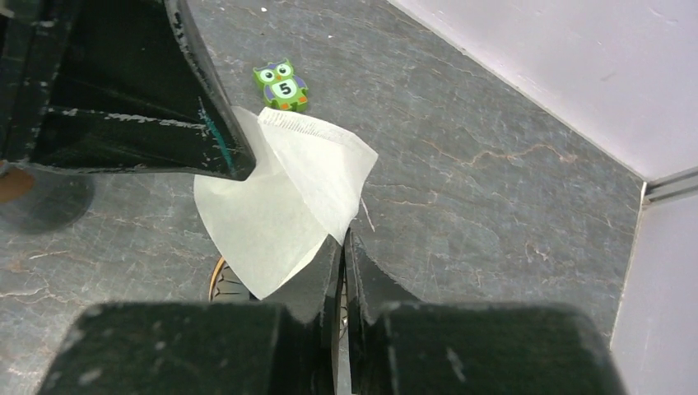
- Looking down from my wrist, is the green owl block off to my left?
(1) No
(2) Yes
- 2
